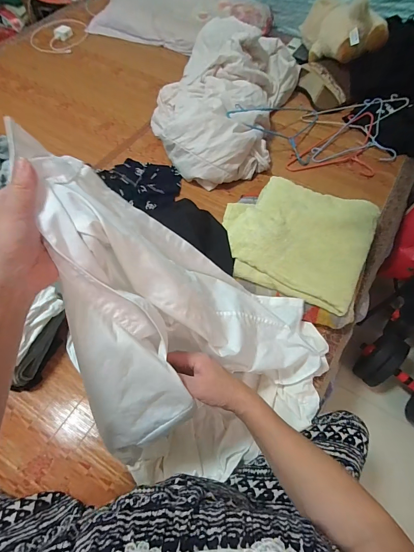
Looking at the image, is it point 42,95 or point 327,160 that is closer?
point 327,160

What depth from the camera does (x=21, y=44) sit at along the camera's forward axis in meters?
1.370

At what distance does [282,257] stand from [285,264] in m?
0.019

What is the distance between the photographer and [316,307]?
682 millimetres

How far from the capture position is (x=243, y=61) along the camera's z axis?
1.030m

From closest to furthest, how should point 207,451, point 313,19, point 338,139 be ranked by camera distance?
point 207,451, point 338,139, point 313,19

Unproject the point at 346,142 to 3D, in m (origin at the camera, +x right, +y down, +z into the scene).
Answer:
(0.480, -0.453, 1.062)

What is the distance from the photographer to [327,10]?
44.81 inches

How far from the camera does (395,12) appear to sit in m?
1.133

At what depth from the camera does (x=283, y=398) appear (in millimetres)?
623

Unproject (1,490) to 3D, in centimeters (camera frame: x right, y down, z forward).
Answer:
(-38.6, 40.4, 54.9)

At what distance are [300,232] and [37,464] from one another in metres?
0.740

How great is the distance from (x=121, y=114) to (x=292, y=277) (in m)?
0.890

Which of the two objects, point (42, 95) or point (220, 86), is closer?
point (220, 86)

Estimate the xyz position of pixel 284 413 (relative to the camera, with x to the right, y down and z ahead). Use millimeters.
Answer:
(164, 290, 617)

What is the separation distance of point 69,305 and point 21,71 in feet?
4.523

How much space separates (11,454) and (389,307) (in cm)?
121.3

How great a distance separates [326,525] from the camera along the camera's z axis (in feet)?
1.029

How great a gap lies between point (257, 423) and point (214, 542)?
0.181 meters

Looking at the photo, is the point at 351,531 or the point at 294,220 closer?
the point at 351,531

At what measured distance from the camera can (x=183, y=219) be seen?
2.575ft

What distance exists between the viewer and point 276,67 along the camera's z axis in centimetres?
113.5

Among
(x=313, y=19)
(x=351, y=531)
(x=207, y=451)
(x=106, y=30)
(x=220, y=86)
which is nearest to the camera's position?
(x=351, y=531)
